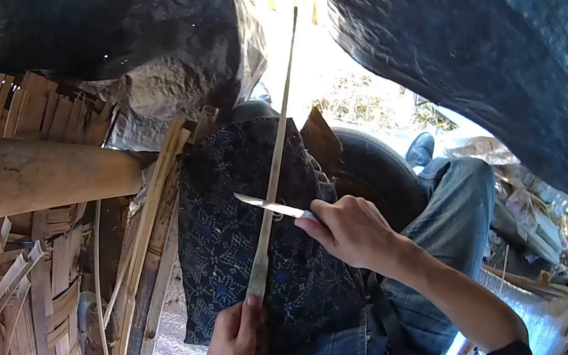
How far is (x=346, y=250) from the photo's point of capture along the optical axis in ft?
0.98

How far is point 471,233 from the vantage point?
355 millimetres

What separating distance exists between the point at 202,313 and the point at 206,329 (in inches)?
0.93

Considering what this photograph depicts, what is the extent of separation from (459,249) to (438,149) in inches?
35.66

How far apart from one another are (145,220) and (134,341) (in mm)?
296

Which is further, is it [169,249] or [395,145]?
[395,145]

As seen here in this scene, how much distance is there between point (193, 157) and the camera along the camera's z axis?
1.223 ft

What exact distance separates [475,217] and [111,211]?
2.391 ft

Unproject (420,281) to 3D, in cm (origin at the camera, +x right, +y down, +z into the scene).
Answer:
(16.5, 11.8, 26.5)

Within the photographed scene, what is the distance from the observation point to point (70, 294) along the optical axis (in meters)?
0.34

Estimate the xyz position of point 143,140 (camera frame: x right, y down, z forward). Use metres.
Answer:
(-0.407, -0.116, 0.687)

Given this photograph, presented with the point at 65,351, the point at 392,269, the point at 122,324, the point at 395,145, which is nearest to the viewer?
the point at 392,269

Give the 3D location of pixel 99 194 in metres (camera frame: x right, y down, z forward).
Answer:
(-0.255, 0.020, 0.300)

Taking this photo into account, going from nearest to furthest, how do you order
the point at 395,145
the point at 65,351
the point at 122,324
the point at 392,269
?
the point at 392,269, the point at 65,351, the point at 122,324, the point at 395,145

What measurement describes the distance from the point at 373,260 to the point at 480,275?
40.0 cm

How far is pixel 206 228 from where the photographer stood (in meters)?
0.34

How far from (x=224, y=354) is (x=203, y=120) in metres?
0.37

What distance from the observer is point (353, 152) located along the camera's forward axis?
66.6 centimetres

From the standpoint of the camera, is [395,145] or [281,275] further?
[395,145]

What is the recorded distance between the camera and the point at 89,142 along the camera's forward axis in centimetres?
35.7

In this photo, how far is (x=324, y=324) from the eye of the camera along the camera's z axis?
1.007 feet

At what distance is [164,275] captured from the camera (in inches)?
17.38

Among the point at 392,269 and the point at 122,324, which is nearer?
the point at 392,269
